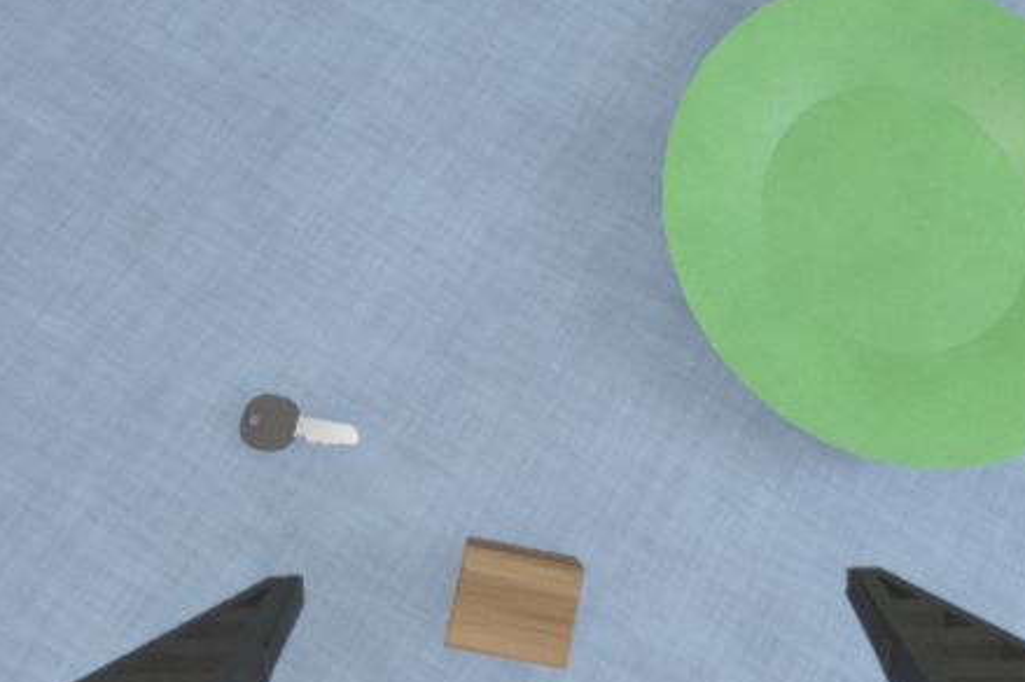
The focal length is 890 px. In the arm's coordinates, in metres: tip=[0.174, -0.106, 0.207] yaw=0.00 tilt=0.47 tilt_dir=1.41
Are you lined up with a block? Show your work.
Block: pixel (514, 603)
Spot straight below the gripper: (533, 514)
Error right in the image: about -0.007 m
Error up in the image: about -0.023 m
Image right, in the arm's axes = (cos(yaw), sin(yaw)) = (cos(0.00), sin(0.00)) = (1.000, 0.000)
Image up, in the arm's axes = (-sin(yaw), cos(yaw)) = (0.000, 1.000)
Move = error right * image right + error up * image up = -0.007 * (1.000, 0.000) + (-0.023) * (0.000, 1.000) = (-0.007, -0.023) m
New position = tip + move = (0.174, -0.106) + (-0.007, -0.023) = (0.167, -0.129) m
Distance to move = sqrt((-0.007)^2 + (-0.023)^2) = 0.024 m
Lined up (within 0.02 m)? 0.024 >= 0.02, so no
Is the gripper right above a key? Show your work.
Key: pixel (288, 426)
Spot straight below the gripper: (533, 514)
Error right in the image: about -0.083 m
Error up in the image: about 0.030 m
Image right, in the arm's axes = (cos(yaw), sin(yaw)) = (cos(0.00), sin(0.00)) = (1.000, 0.000)
Image up, in the arm's axes = (-sin(yaw), cos(yaw)) = (0.000, 1.000)
Move = error right * image right + error up * image up = -0.083 * (1.000, 0.000) + 0.030 * (0.000, 1.000) = (-0.083, 0.030) m
New position = tip + move = (0.174, -0.106) + (-0.083, 0.030) = (0.091, -0.076) m
Distance to move = sqrt((-0.083)^2 + 0.030^2) = 0.088 m
Lined up (within 0.02 m)? 0.088 >= 0.02, so no
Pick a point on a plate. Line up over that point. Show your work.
Plate: pixel (909, 223)
Spot straight below the gripper: (533, 514)
Error right in the image: about 0.143 m
Error up in the image: about 0.103 m
Image right, in the arm's axes = (cos(yaw), sin(yaw)) = (cos(0.00), sin(0.00)) = (1.000, 0.000)
Image up, in the arm's axes = (-sin(yaw), cos(yaw)) = (0.000, 1.000)
Move = error right * image right + error up * image up = 0.143 * (1.000, 0.000) + 0.103 * (0.000, 1.000) = (0.143, 0.103) m
New position = tip + move = (0.174, -0.106) + (0.143, 0.103) = (0.317, -0.003) m
Distance to move = sqrt(0.143^2 + 0.103^2) = 0.176 m
Lined up to begin with (within 0.02 m)? 0.176 >= 0.02, so no
